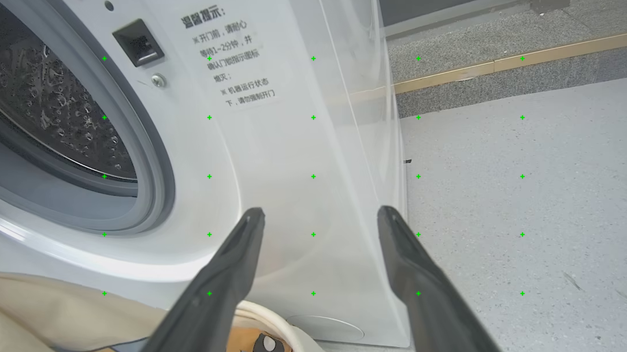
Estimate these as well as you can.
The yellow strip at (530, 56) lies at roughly 75 centimeters from the camera.
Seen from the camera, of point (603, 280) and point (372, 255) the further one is point (603, 280).
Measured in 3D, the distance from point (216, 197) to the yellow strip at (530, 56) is 89 centimeters.
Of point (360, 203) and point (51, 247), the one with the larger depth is point (51, 247).
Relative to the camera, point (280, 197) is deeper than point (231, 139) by 3 centimeters.
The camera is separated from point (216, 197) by 28 centimeters.
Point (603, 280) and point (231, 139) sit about 61 centimeters from each other.
